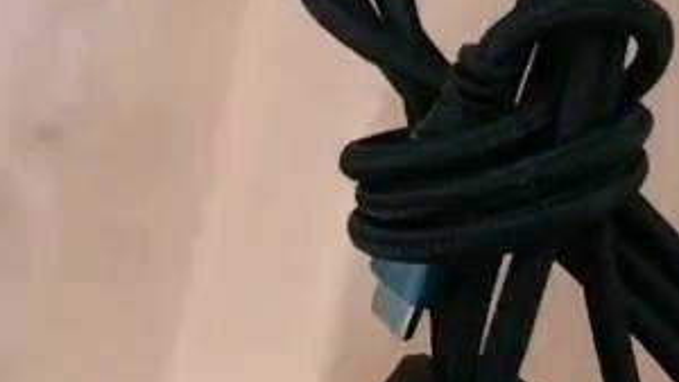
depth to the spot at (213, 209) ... 210 mm
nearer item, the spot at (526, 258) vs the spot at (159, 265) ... the spot at (526, 258)
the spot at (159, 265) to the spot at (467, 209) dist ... 144 mm
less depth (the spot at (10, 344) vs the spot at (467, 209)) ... the spot at (467, 209)
